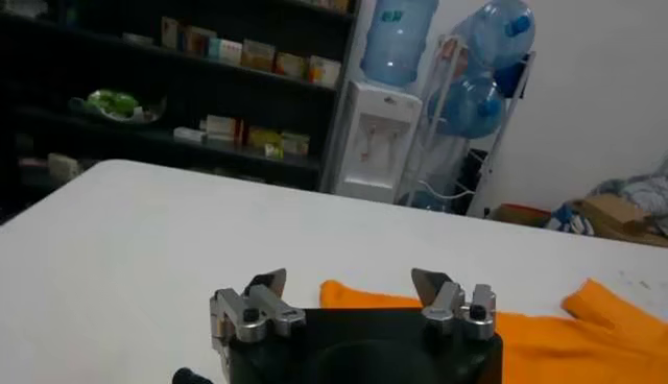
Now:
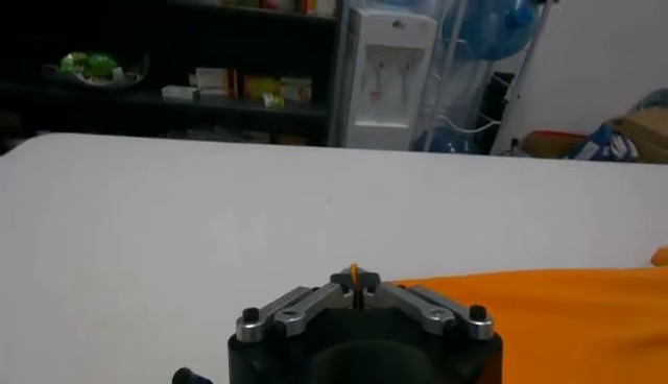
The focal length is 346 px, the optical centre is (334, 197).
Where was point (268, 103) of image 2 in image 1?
[269, 153]
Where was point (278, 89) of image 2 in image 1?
[278, 141]
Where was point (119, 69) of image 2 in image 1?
[140, 108]
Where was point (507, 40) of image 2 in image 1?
[480, 123]
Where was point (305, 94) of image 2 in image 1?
[302, 149]
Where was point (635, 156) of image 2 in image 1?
[591, 234]
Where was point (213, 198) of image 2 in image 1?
[238, 220]
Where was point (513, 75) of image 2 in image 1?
[486, 153]
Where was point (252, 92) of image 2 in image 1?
[255, 141]
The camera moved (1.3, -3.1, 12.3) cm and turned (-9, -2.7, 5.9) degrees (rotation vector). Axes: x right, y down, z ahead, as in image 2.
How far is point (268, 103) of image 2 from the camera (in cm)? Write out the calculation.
Match in image 1: (269, 153)
Lens distortion: small
With the camera's turn undone = (269, 153) rotated by (9, 2.7, -5.9) degrees = (277, 103)
Disparity in x = 277 − 268 = 9 px, too small to triangulate
Depth by eye ≈ 145.8 cm
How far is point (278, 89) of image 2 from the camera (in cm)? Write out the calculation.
Match in image 1: (278, 141)
Lens distortion: small
With the camera's turn undone = (278, 141) rotated by (9, 2.7, -5.9) degrees = (284, 90)
Disparity in x = 284 − 278 = 6 px, too small to triangulate
Depth by eye ≈ 156.4 cm
